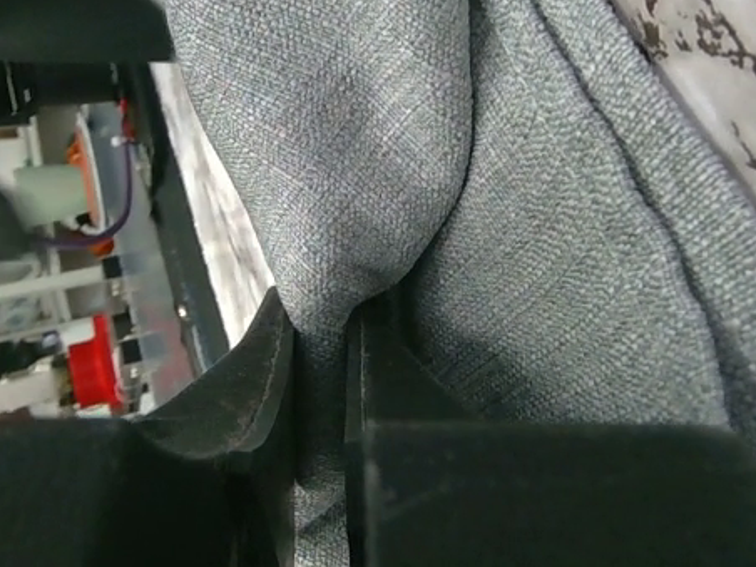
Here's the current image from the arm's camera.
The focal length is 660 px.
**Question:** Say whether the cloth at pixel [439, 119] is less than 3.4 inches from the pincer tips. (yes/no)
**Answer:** yes

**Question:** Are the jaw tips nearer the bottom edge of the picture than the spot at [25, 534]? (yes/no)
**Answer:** no

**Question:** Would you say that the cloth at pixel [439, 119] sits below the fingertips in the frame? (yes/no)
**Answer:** no

